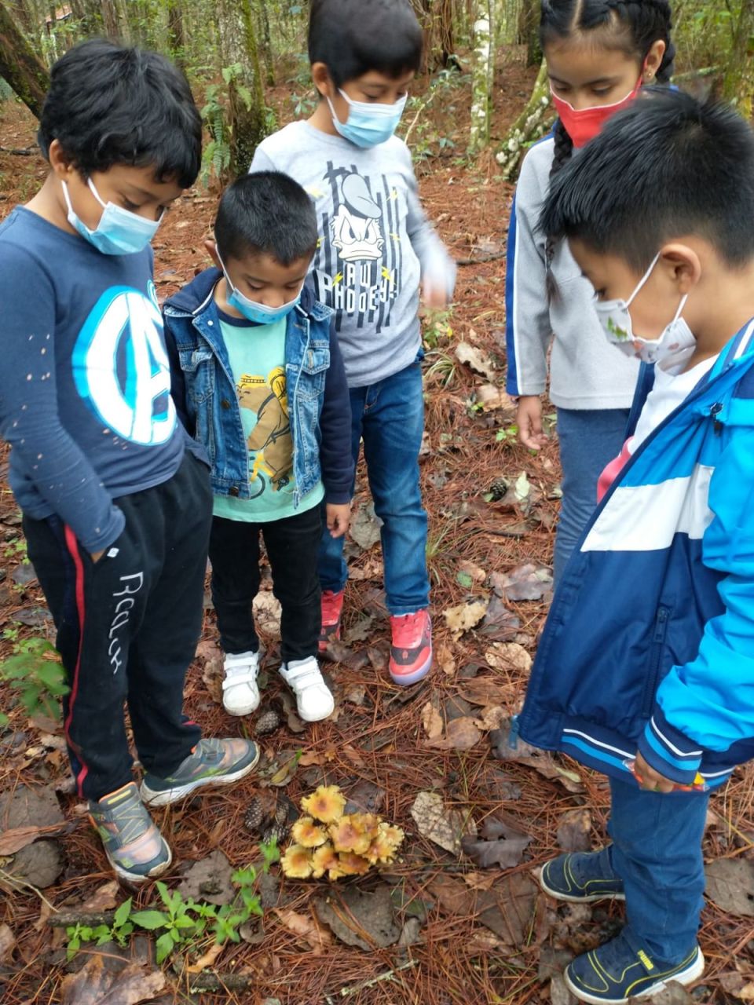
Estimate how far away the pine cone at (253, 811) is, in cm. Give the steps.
Edges: (257, 795), (252, 831)
Actual size ≈ 12.4 cm
Size in the image = √((257 - 252)² + (831 - 795)²) = 36 px
Focal length ≈ 720 px
Distance from the camera = focal length · actual size / size in the image = 720 · 12.4 / 36 = 248.0 cm
